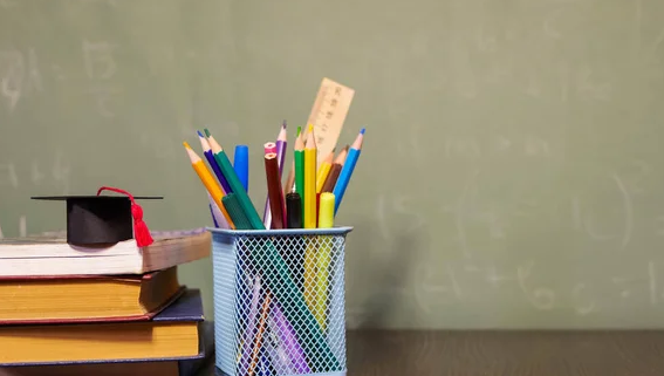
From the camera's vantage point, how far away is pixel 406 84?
0.77m

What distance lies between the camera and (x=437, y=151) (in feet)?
2.53

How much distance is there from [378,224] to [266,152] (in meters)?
0.29

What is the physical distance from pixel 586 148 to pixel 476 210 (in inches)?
6.3

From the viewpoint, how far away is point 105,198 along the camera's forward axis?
1.55ft

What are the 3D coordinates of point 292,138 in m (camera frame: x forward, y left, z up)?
(0.77, 0.05, 0.06)

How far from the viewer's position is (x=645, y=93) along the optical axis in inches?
30.2

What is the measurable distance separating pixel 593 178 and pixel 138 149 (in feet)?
1.89

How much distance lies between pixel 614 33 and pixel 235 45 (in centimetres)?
48

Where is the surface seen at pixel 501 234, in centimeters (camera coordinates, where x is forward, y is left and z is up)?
(77, -21, -6)

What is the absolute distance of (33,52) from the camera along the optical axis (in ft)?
2.55

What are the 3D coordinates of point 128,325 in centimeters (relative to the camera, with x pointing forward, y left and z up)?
(48, 16, -11)

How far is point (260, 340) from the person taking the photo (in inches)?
20.2

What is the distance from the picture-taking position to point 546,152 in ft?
2.52

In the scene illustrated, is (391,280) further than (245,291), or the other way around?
(391,280)

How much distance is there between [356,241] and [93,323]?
37 centimetres

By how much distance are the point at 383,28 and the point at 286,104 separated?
16 centimetres

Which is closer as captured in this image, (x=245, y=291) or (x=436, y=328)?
(x=245, y=291)

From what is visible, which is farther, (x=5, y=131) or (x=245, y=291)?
(x=5, y=131)

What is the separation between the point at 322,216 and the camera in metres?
0.53

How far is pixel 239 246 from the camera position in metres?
0.52
